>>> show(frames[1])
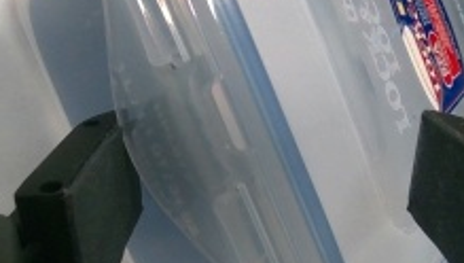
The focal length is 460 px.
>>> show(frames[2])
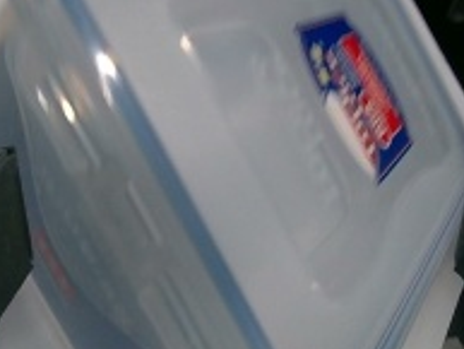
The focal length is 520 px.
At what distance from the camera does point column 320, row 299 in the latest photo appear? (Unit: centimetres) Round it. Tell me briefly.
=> Its depth is about 11 cm.
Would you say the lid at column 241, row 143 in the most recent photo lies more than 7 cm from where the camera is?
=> yep
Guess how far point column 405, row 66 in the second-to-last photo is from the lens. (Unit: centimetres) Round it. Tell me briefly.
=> Maybe 12 cm.
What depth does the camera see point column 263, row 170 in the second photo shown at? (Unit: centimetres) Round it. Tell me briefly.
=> About 11 cm.
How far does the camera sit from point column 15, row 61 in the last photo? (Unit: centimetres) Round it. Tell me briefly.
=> Around 10 cm.
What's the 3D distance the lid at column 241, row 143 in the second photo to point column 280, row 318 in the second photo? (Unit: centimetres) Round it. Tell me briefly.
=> Just about 4 cm.
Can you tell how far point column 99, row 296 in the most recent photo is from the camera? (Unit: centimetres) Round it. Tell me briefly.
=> Approximately 11 cm.
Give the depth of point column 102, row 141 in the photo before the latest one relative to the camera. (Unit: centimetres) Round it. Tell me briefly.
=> I'd estimate 8 cm.
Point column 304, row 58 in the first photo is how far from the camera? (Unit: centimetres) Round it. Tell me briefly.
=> Its depth is about 9 cm.
